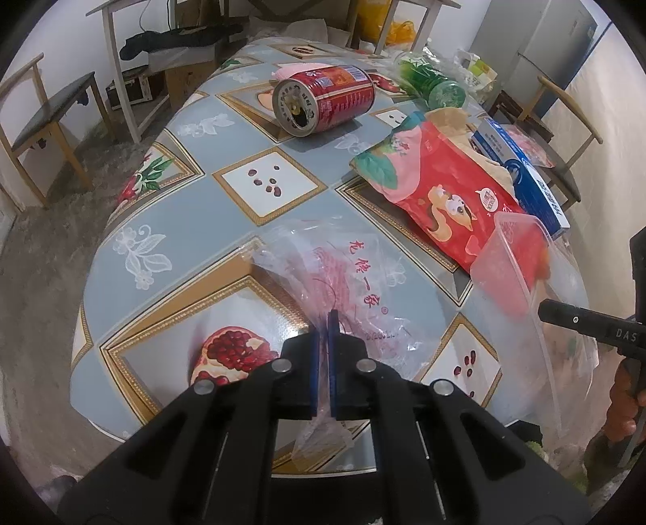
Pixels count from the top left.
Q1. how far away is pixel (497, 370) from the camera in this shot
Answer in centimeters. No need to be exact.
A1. Maybe 14 centimeters.

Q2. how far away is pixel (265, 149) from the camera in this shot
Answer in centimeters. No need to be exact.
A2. Maybe 20 centimeters.

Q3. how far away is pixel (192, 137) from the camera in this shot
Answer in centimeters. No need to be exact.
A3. Maybe 20 centimeters.

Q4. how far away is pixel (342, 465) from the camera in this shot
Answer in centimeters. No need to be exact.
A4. Maybe 10 centimeters.

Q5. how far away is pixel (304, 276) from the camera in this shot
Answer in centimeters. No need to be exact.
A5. Maybe 14 centimeters.

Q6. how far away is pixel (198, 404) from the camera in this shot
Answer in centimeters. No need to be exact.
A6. Maybe 6 centimeters.

